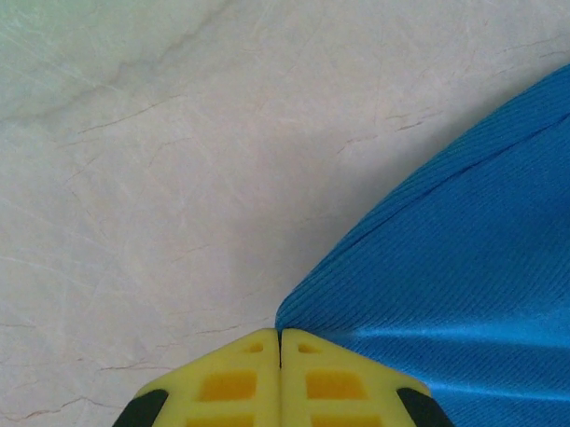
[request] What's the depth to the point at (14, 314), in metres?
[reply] About 0.149 m.
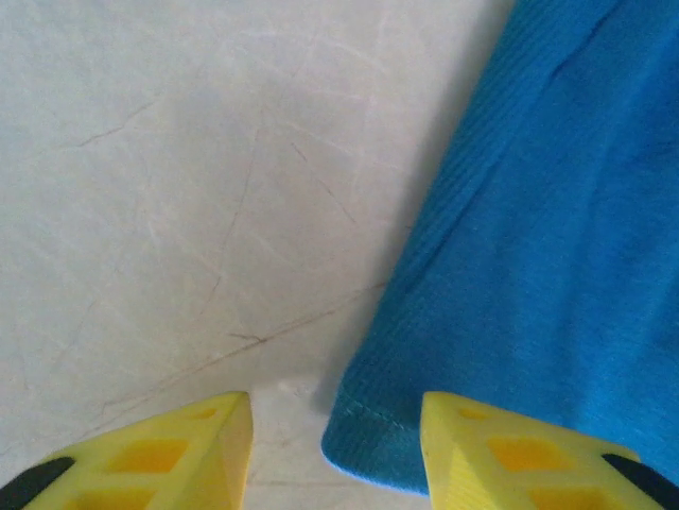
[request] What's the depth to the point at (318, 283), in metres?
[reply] About 0.094 m.
